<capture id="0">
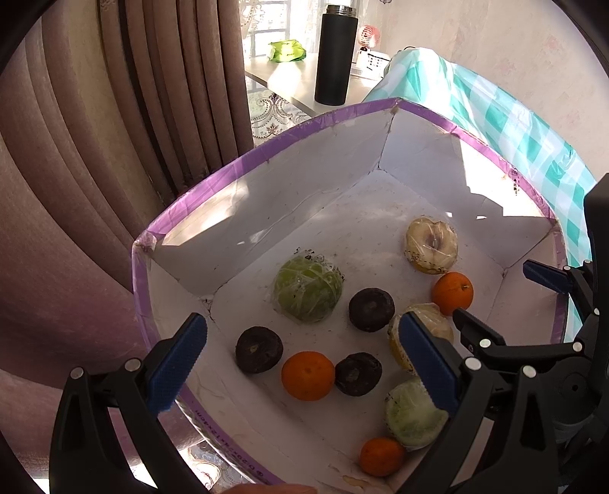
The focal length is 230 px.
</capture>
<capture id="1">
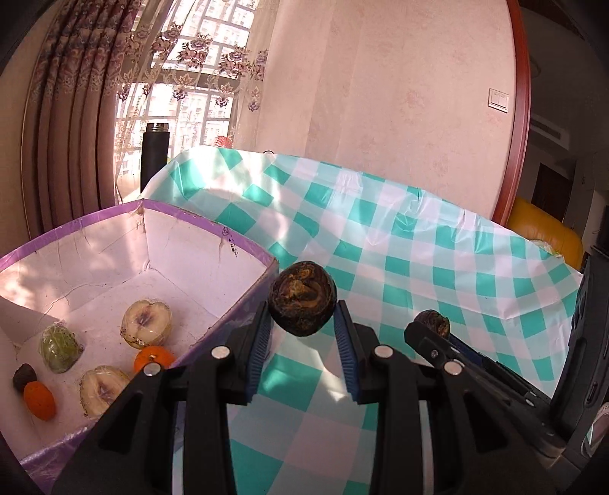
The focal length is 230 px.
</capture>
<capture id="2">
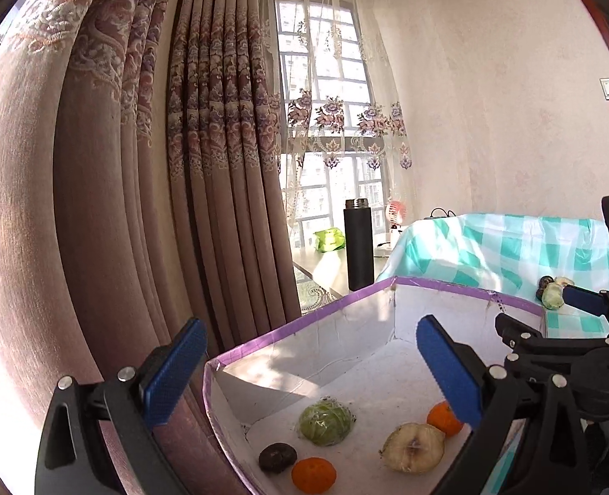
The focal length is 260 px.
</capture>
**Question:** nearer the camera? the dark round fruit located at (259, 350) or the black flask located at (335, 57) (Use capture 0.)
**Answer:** dark round fruit

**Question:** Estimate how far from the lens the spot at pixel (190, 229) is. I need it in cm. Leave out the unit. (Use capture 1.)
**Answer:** 26

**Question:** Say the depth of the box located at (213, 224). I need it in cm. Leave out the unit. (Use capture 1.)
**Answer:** 24

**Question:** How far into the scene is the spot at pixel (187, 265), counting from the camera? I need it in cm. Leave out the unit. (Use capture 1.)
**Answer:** 28

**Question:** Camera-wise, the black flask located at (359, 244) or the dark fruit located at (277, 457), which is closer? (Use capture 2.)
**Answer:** dark fruit

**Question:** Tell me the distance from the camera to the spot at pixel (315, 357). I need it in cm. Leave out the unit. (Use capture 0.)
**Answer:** 17

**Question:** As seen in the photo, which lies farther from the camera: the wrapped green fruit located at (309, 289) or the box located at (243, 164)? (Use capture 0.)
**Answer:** wrapped green fruit

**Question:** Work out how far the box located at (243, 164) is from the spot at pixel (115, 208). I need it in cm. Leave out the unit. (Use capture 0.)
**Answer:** 29

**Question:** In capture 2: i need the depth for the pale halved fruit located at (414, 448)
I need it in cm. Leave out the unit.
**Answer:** 17

